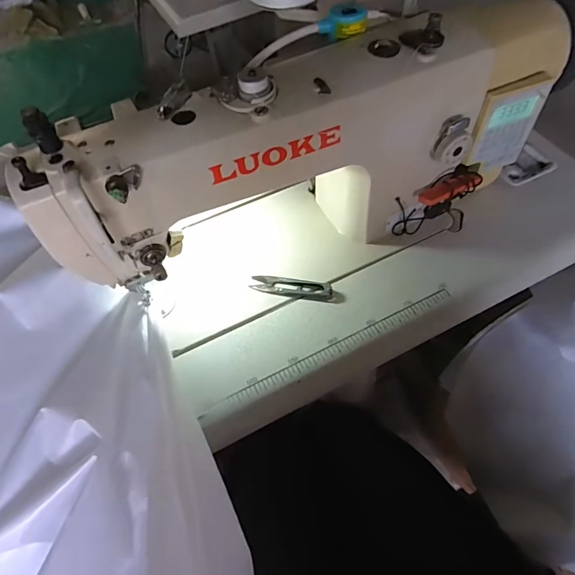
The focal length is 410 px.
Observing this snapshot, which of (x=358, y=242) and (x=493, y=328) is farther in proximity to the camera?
(x=493, y=328)

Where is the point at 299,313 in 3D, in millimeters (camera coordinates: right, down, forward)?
(15, 32, 494)

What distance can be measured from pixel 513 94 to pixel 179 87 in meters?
0.340

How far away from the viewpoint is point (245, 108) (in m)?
0.352

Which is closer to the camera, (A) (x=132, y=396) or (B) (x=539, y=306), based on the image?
(A) (x=132, y=396)

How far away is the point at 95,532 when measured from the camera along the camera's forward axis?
1.205 ft

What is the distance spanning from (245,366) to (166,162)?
0.233m

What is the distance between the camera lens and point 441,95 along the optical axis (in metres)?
0.415

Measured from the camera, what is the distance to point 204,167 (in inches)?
13.85

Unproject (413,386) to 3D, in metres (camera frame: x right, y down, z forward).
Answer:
(0.345, 0.271, 1.128)

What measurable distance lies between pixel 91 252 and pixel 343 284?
285mm

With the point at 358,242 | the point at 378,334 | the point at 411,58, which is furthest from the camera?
the point at 358,242

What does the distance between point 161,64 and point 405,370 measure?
6.427ft

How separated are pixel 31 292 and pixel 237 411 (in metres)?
0.265

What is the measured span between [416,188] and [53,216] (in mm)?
391

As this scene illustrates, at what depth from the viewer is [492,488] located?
62.2cm

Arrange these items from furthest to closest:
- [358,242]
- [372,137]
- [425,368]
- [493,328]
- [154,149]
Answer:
1. [425,368]
2. [493,328]
3. [358,242]
4. [372,137]
5. [154,149]

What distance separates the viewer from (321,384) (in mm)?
460

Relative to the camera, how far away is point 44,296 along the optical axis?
462 mm

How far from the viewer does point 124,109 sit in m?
0.373

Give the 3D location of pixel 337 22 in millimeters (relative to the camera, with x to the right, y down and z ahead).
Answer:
(51, -272, 420)

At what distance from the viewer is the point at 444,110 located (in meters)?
0.428

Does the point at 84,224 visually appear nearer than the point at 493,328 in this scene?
Yes
